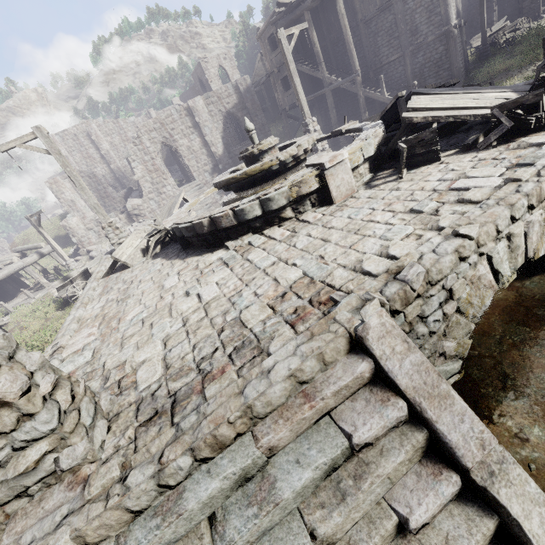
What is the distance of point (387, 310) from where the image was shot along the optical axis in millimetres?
2332

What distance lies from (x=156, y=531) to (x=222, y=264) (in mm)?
3744

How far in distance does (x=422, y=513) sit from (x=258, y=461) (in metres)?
1.15

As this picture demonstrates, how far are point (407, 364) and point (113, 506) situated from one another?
228 centimetres

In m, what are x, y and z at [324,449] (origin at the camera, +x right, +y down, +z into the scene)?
(0.38, 1.29, 2.00)

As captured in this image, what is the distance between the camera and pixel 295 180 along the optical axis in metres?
5.03

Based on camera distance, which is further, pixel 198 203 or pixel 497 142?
pixel 198 203

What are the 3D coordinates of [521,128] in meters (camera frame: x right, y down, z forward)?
(3.96, -2.29, 4.33)

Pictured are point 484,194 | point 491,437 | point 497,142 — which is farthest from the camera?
point 497,142

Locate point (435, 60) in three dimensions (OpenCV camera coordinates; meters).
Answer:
(10.49, -13.67, 17.53)

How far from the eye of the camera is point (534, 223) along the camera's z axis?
296 cm

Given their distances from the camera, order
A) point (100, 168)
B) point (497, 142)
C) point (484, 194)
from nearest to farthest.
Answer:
point (484, 194) < point (497, 142) < point (100, 168)

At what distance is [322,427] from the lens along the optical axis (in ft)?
7.01

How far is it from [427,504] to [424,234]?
98.0 inches

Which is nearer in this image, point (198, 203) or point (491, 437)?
point (491, 437)

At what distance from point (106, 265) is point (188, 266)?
5.76 m

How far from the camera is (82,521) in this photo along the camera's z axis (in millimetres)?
1792

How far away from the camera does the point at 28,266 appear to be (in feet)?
61.4

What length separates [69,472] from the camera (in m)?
2.25

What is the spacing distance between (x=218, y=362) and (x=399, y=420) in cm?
167

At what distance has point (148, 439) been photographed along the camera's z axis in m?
2.28

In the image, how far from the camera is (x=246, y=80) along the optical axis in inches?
986

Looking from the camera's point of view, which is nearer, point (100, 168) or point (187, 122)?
point (187, 122)
